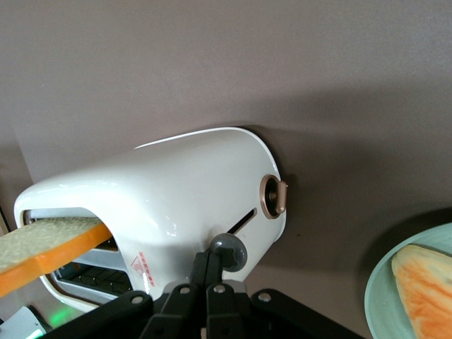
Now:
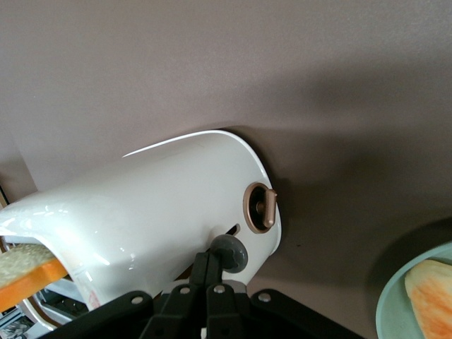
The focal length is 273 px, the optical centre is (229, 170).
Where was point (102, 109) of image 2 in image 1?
[117, 101]
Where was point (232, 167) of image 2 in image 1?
[251, 159]
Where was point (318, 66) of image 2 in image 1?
[329, 78]
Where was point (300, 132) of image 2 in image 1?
[309, 133]
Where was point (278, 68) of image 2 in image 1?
[294, 77]
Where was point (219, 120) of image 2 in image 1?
[235, 119]
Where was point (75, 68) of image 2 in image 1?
[93, 61]
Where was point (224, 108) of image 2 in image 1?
[241, 108]
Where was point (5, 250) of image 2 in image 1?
[27, 224]
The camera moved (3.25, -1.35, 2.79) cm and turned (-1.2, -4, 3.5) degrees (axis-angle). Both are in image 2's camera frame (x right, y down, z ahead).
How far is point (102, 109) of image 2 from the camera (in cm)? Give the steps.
Same point in image 1: (117, 101)
Lens distortion: small
Corrected for the turn = (117, 101) rotated by (1.2, 4, -3.5) degrees = (134, 103)
Disparity in x = 134 - 102 = 32 px
Pixels from centre = 134 - 229 = -95 px
Depth = (focal length × move right - pixels from centre × move ahead) / disparity = (273 × 3.25 - (-95) × 2.79) / 32 = (887.25 - (-265.05)) / 32 = 1152.3 / 32 = 36.0 cm
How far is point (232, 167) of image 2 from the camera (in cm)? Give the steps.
Same point in image 1: (251, 159)
Lens distortion: small
Corrected for the turn = (251, 159) rotated by (1.2, 4, -3.5) degrees = (269, 151)
Disparity in x = 269 - 232 = 37 px
Pixels from centre = 269 - 229 = 40 px
Depth = (focal length × move right - pixels from centre × move ahead) / disparity = (273 × 3.25 - 40 × 2.79) / 37 = (887.25 - 111.6) / 37 = 775.65 / 37 = 21.0 cm
